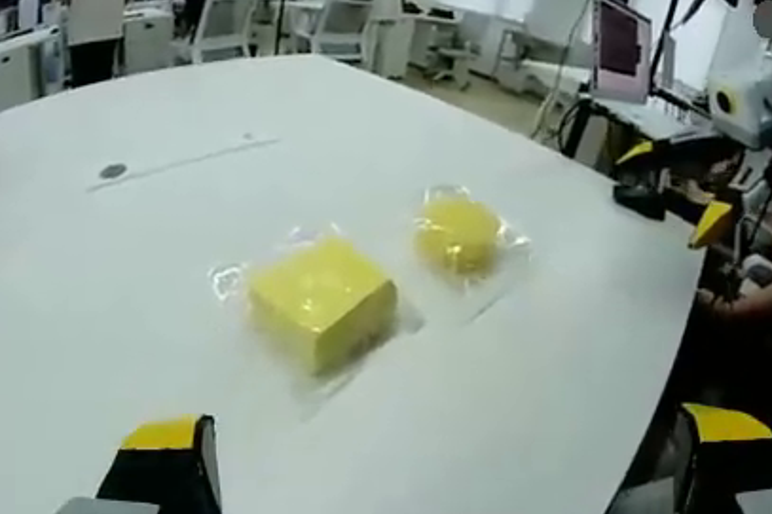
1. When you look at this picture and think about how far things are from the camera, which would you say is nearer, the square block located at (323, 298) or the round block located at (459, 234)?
square block
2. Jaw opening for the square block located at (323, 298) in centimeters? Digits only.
9.5
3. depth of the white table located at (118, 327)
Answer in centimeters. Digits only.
22.7
